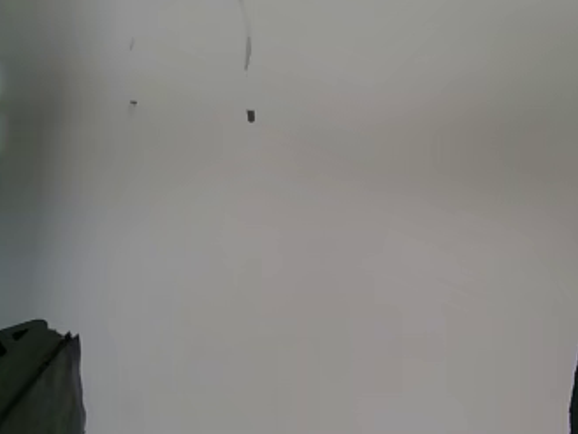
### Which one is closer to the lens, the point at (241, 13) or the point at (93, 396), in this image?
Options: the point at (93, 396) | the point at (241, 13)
the point at (93, 396)

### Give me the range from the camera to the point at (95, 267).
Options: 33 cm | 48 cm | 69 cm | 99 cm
33 cm

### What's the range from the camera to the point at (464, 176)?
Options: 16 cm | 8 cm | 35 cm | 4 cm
35 cm

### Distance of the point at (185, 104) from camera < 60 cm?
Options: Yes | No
Yes

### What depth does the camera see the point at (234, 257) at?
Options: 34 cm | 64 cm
34 cm

